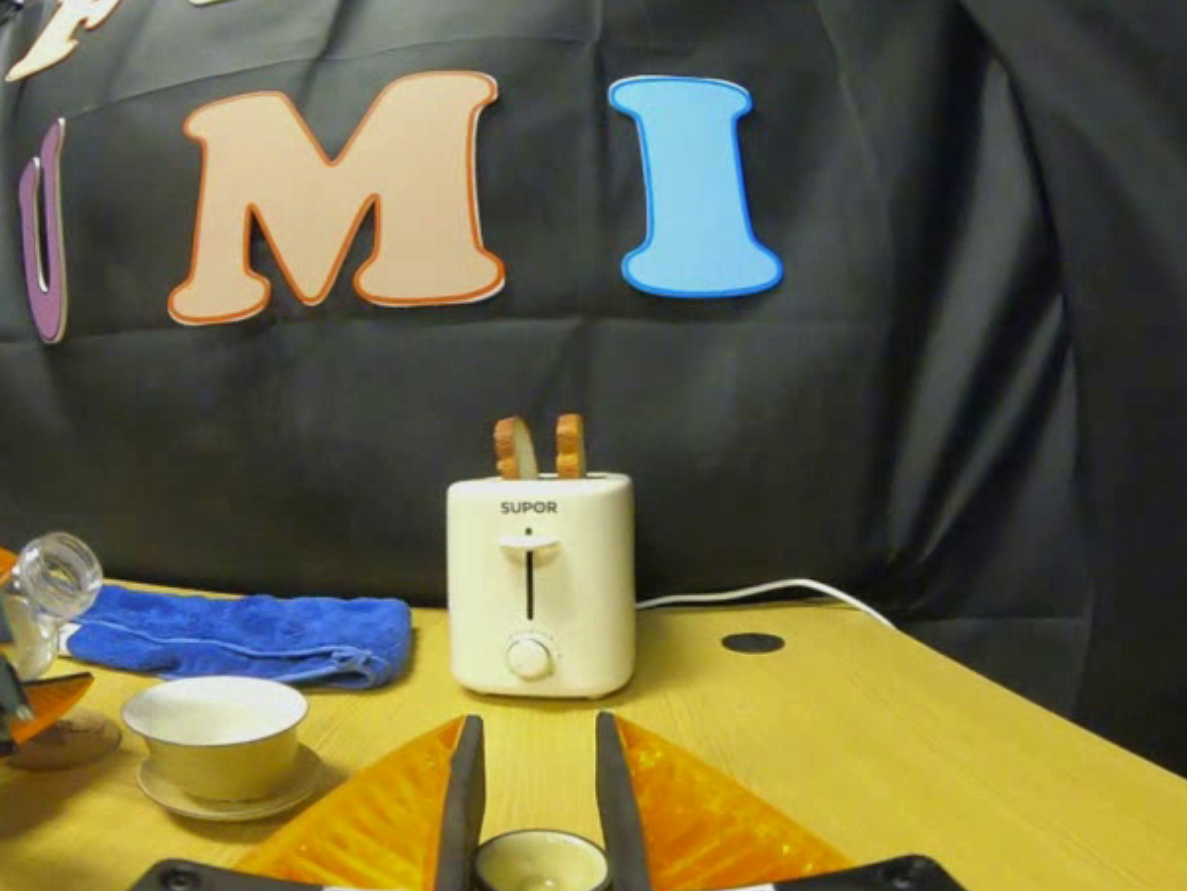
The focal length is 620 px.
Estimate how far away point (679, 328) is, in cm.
62.4
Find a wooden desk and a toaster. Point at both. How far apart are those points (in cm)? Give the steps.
Wooden desk: pixel (980, 791), depth ≈ 21.6 cm
Toaster: pixel (541, 586), depth ≈ 40.6 cm
Offset across the image ≈ 24.3 cm
Depth offset = 40.6 - 21.6 = 19.0 cm
Distance = sqrt(offset across the image^2 + depth offset^2) = sqrt(24.3^2 + 19.0^2) = 30.8 cm
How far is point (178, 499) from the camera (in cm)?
66.5
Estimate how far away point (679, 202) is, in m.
0.614
